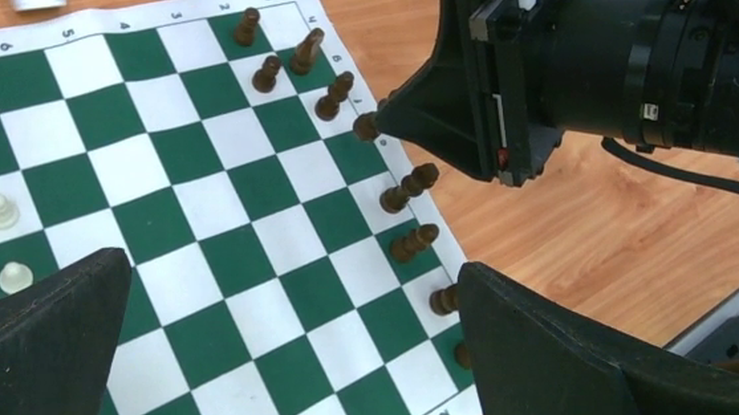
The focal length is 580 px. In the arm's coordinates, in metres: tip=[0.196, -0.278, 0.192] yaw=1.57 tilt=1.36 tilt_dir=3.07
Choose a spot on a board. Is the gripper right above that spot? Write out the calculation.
Board: at (289, 385)
Spot straight below the gripper: (180, 380)
Offset right in the picture ~ 0.061 m
Offset up in the picture ~ 0.002 m
Picture right, in the arm's axes = (cos(yaw), sin(yaw)) = (cos(1.57), sin(1.57)) = (0.001, 1.000)
Picture up, in the arm's axes = (-sin(yaw), cos(yaw)) = (-1.000, 0.001)
Move = offset right * picture right + offset up * picture up = 0.061 * (0.001, 1.000) + 0.002 * (-1.000, 0.001) = (-0.002, 0.061) m
Target = tip + move = (0.196, -0.278) + (-0.002, 0.061) = (0.194, -0.217) m
Length of the move = sqrt((-0.002)**2 + 0.061**2) = 0.061 m
Lined up (within 0.02 m)? 0.061 >= 0.02, so no
